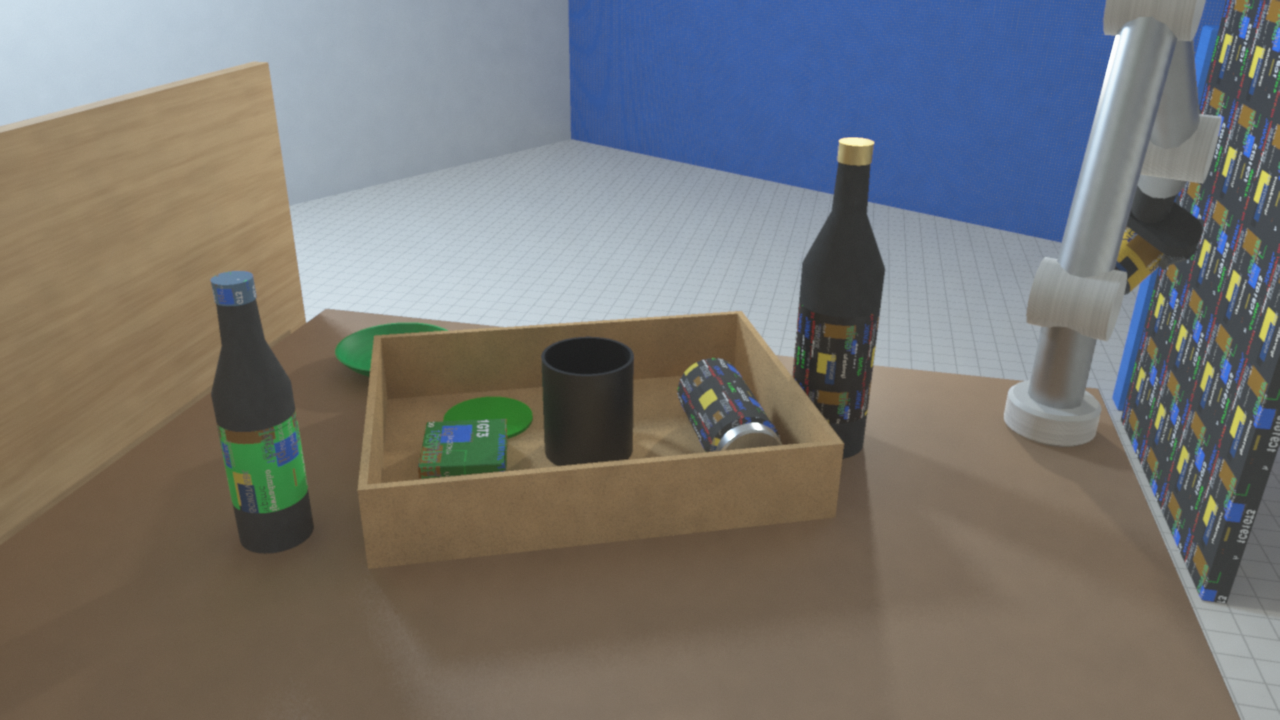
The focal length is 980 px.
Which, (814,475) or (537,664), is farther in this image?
(814,475)

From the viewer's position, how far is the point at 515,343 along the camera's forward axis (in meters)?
1.053

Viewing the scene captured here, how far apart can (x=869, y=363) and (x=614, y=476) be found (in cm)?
28.2

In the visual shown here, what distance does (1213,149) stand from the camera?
1030mm

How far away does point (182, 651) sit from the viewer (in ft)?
2.307

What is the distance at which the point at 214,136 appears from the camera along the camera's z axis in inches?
42.92

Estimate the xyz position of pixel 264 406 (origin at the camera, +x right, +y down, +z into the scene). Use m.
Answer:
(-0.290, 0.036, 0.756)

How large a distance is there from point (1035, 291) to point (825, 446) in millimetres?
288

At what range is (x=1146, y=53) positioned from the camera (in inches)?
35.12

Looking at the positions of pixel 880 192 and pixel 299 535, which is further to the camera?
pixel 880 192

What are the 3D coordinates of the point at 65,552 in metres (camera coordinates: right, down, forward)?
(-0.473, 0.159, 0.807)

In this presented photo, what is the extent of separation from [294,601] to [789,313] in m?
2.309

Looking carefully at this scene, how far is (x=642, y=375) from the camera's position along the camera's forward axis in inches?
43.31

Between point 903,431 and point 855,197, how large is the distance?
0.271 metres

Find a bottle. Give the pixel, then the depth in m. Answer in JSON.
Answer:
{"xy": [257, 425], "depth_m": 0.759}

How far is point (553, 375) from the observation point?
0.892 m

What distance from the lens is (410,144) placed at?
13.911ft

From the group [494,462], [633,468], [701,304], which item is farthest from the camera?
[701,304]
